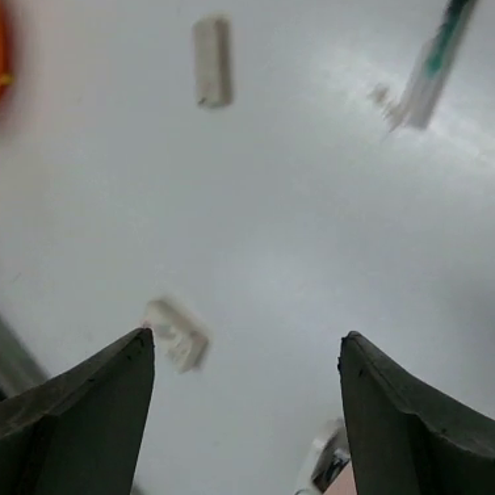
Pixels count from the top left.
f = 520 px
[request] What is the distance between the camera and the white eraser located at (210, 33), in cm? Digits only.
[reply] 33.5
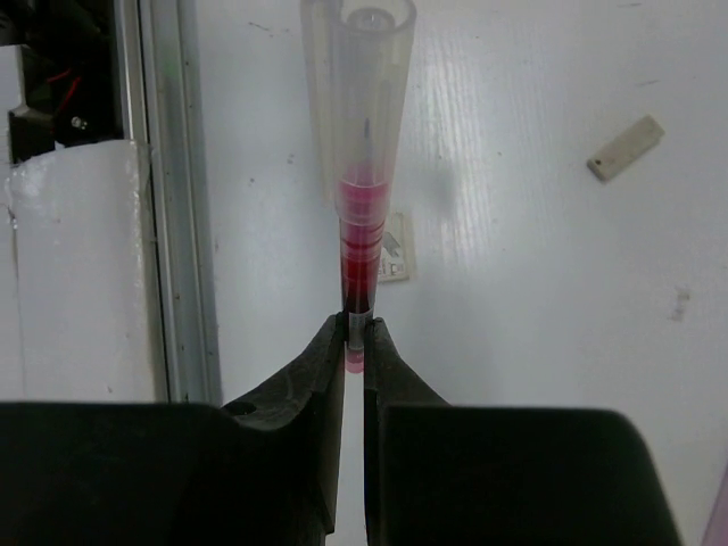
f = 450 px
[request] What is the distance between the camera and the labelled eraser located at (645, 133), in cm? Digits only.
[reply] 33.8
